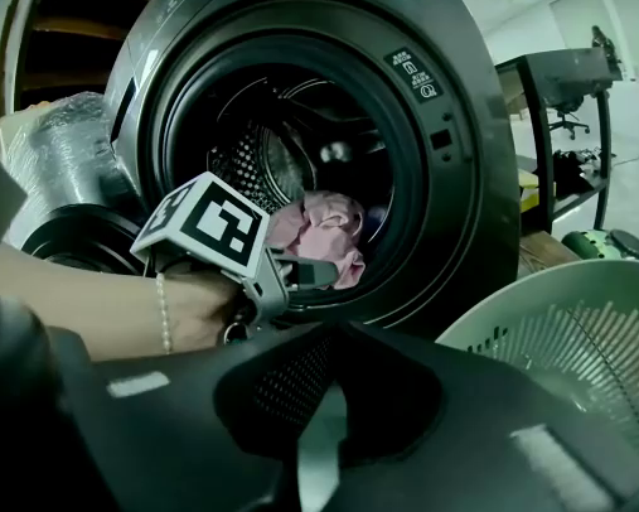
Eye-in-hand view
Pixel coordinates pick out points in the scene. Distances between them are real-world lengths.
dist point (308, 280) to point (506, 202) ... 239 mm
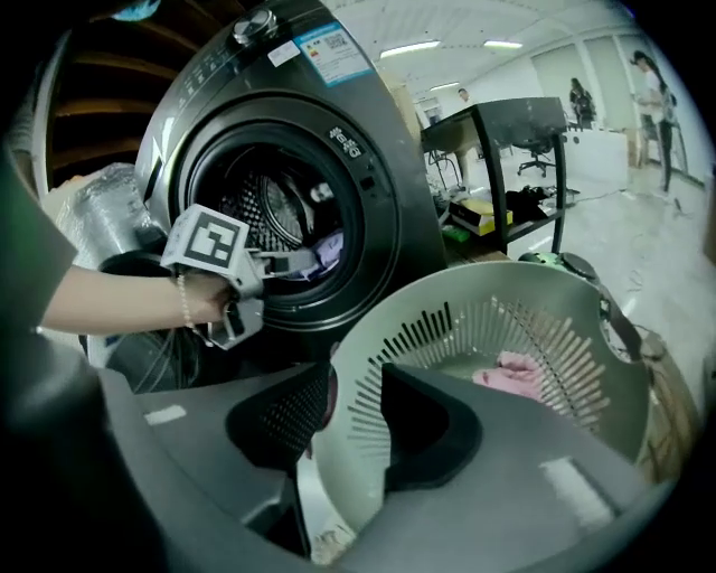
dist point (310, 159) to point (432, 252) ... 249 mm
